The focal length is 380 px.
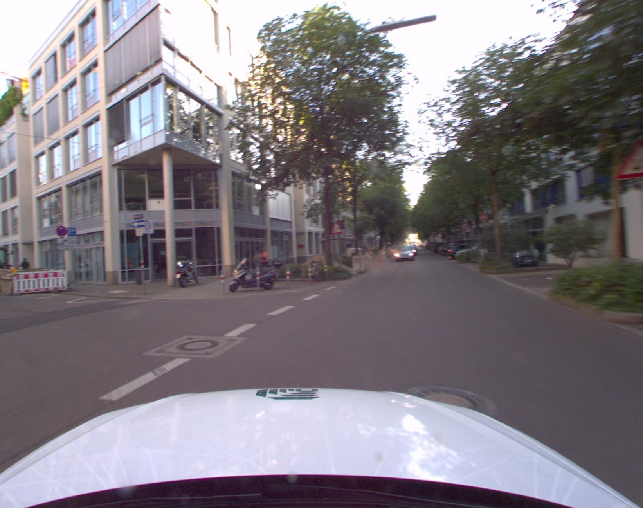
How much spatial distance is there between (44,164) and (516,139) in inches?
1177

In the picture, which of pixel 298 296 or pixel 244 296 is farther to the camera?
pixel 244 296

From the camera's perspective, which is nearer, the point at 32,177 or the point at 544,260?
the point at 544,260

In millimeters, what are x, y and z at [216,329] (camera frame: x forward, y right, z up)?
(7168, -2057, -1439)

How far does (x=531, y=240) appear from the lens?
25102 millimetres

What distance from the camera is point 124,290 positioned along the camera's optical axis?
55.9 feet

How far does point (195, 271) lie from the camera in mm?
18372

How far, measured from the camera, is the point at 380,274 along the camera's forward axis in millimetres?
21043

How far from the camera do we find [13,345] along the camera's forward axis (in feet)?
21.4

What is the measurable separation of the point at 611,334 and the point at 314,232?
35587 mm

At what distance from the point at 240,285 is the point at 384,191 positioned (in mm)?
32809

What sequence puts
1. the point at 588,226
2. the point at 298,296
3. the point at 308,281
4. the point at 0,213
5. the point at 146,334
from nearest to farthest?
the point at 146,334 → the point at 298,296 → the point at 308,281 → the point at 588,226 → the point at 0,213

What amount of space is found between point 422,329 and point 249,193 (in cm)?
2324

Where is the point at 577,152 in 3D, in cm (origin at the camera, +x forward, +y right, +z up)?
(1040, 644, 258)

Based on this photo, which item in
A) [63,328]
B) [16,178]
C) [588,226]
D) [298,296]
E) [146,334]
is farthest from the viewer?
[16,178]

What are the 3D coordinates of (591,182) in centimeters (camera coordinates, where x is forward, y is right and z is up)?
(1000, 650, 175)

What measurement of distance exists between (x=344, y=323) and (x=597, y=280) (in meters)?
5.21

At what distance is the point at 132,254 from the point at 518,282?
18.6m

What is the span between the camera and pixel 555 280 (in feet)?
33.8

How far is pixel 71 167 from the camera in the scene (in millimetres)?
22785

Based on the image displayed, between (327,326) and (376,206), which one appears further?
(376,206)

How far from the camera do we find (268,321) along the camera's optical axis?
25.5 ft

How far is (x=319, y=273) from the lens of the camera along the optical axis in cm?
1952
